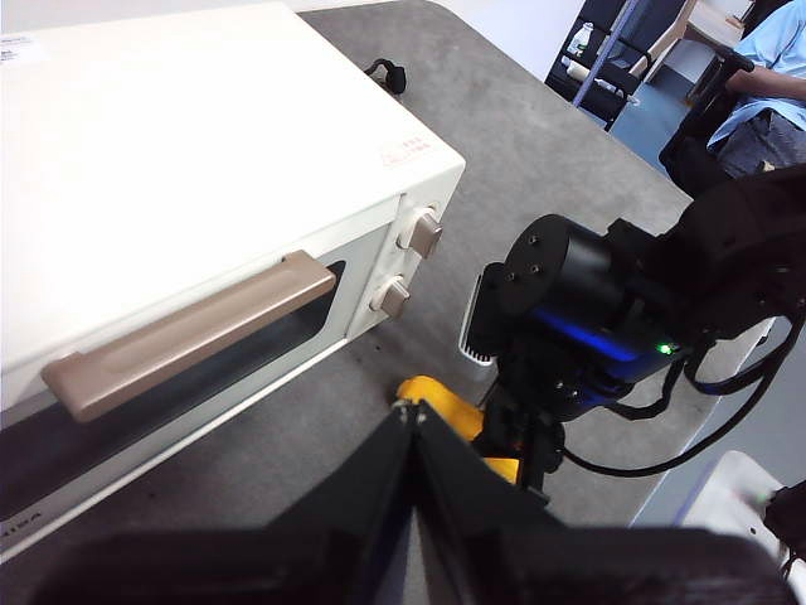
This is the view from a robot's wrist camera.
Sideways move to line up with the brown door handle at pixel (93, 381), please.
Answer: 12.8 cm to the left.
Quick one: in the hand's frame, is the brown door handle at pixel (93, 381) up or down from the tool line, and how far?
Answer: 3.9 cm down.
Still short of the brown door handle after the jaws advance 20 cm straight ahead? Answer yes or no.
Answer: No.
